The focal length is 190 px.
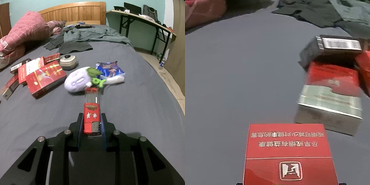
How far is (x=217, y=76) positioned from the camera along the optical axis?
21.9cm

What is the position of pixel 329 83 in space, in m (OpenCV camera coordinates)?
(0.052, -0.010, 0.184)

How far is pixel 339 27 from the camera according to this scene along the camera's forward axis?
1.362 feet

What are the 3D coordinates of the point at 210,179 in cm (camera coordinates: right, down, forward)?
(-5.0, 6.0, 11.8)

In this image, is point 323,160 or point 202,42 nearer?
point 323,160

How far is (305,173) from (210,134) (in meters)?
0.091

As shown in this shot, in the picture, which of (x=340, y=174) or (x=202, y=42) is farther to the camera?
(x=202, y=42)

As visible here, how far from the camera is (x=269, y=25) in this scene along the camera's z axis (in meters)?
0.375

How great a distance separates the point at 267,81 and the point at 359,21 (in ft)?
1.203

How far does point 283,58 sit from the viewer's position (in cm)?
26.1

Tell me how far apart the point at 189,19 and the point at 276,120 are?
0.952 feet

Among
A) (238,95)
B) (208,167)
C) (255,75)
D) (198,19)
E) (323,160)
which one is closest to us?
(323,160)

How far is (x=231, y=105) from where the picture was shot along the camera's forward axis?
18.0 centimetres

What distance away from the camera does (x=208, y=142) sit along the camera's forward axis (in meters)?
0.144

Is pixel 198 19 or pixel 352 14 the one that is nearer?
pixel 198 19

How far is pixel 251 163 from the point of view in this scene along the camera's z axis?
105mm

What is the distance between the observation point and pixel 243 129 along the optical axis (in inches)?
6.20

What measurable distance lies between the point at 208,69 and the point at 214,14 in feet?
0.697

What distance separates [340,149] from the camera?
0.479 feet

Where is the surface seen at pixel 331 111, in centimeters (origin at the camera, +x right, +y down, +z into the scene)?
(4.6, 1.5, 15.3)

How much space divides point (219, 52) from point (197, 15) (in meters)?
0.139

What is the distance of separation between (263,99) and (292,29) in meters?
0.228

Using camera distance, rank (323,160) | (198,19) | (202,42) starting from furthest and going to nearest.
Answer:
(198,19) > (202,42) > (323,160)
